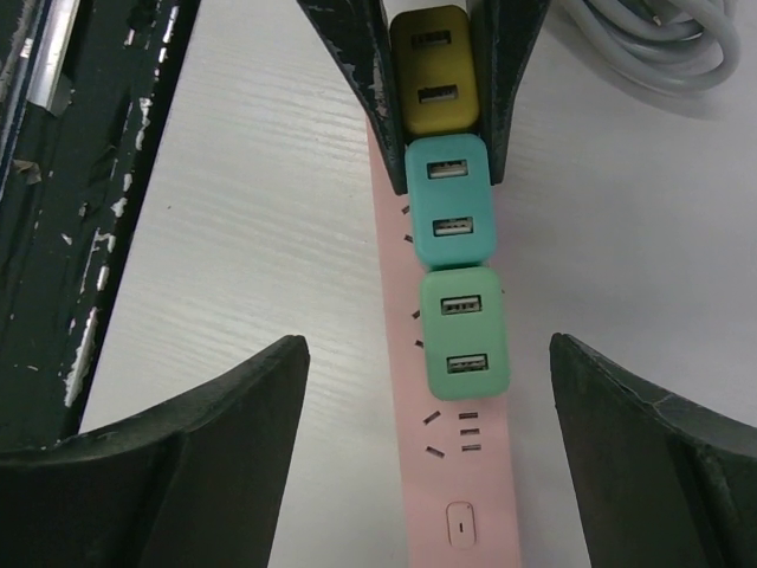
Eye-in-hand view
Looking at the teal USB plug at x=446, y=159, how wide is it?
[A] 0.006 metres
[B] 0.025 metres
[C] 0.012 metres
B
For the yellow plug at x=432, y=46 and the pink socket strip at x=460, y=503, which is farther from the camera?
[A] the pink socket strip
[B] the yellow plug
A
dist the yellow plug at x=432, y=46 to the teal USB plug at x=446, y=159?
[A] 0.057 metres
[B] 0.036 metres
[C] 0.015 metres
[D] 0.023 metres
B
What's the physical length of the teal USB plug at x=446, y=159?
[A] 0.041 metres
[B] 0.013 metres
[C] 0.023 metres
A
